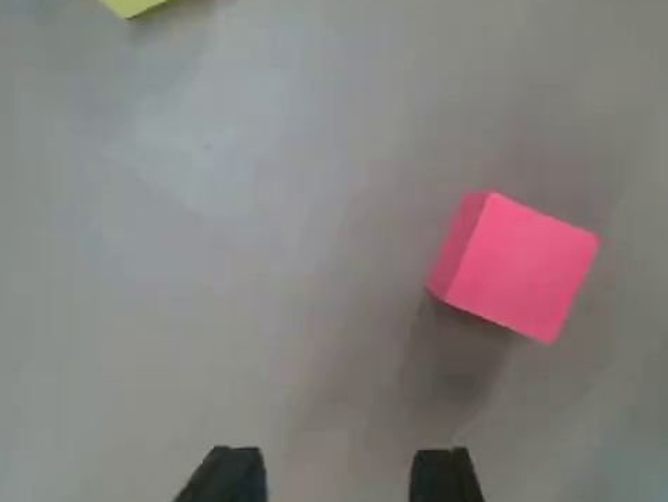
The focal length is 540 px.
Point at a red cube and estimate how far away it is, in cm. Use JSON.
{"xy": [513, 266], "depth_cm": 26.3}
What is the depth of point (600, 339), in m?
0.338
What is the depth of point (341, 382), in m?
0.329
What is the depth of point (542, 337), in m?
0.270
